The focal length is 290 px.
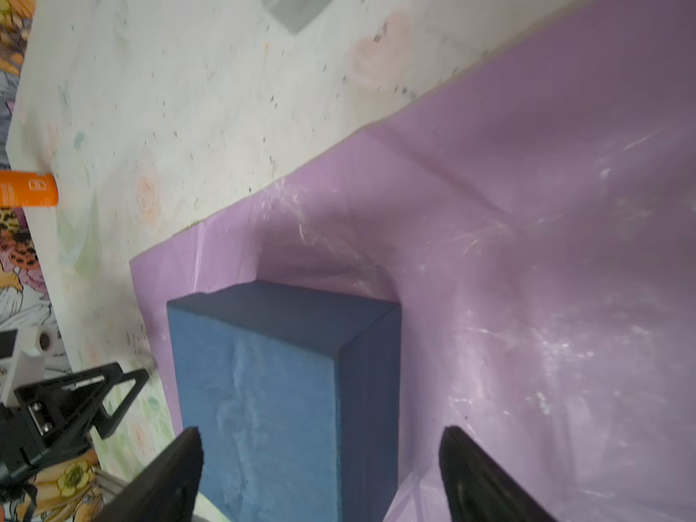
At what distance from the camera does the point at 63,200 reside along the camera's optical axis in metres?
0.443

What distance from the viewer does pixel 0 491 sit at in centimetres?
22.8

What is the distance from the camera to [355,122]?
176 mm

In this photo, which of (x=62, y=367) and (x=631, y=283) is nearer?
(x=631, y=283)

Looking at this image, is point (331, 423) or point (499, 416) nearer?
point (331, 423)

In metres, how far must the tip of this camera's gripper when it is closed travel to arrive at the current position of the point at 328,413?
0.029

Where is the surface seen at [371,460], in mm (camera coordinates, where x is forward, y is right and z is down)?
(151, 12, 99)

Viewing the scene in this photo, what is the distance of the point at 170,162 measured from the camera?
277 millimetres

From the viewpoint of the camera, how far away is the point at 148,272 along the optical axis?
330 mm

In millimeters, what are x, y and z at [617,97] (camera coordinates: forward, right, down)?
(123, 100, -57)

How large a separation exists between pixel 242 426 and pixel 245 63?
22.7 cm

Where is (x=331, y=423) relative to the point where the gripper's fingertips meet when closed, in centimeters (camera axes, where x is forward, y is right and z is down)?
(2.9, 0.2, 0.9)

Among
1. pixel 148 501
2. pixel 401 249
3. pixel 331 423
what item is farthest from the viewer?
pixel 401 249

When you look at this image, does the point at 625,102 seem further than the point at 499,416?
No

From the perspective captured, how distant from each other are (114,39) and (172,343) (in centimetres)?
32.1

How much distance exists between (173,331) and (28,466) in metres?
0.216

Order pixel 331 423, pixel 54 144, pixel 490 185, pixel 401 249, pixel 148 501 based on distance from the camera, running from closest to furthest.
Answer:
pixel 148 501
pixel 331 423
pixel 490 185
pixel 401 249
pixel 54 144

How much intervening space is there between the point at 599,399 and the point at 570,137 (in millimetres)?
106

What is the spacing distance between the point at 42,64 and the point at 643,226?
682mm

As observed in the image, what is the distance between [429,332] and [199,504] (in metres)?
0.396

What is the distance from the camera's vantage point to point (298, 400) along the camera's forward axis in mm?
127

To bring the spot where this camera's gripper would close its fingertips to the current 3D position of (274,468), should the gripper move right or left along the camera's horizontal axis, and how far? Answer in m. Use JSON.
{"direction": "left", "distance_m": 0.029}

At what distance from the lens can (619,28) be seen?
12.1 centimetres

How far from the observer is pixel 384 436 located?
165 millimetres

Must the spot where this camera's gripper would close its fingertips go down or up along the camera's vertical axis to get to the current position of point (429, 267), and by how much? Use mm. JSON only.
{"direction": "up", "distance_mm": 51}

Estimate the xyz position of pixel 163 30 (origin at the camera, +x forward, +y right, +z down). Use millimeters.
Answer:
(253, -164, -190)

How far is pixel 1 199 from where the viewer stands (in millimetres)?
401
